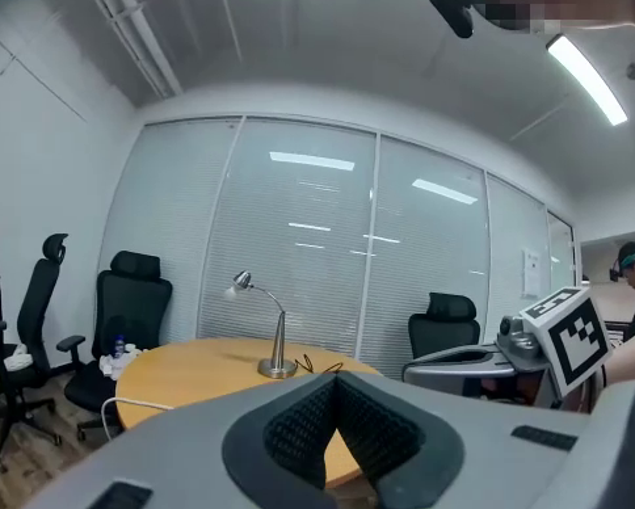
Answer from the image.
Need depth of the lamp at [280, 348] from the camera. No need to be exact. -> 71 centimeters
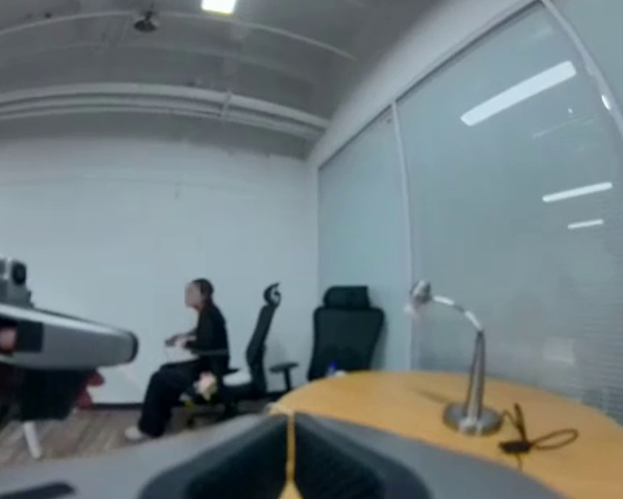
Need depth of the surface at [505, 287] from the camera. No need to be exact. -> 89 centimeters
